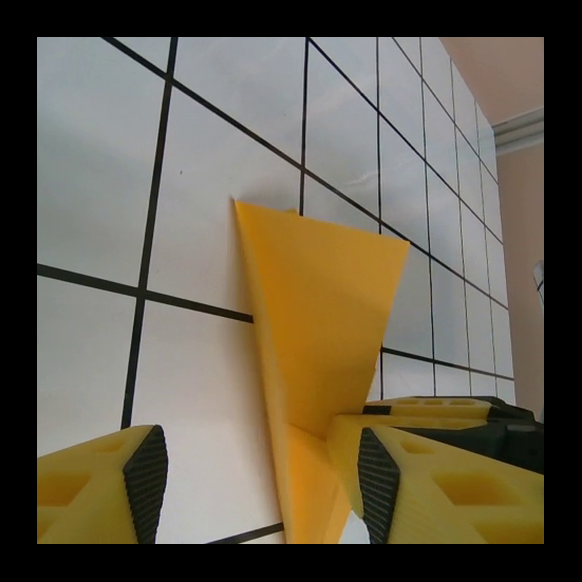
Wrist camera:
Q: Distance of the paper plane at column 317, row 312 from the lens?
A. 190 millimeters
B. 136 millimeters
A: A
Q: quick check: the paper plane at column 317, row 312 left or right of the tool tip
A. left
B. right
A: B
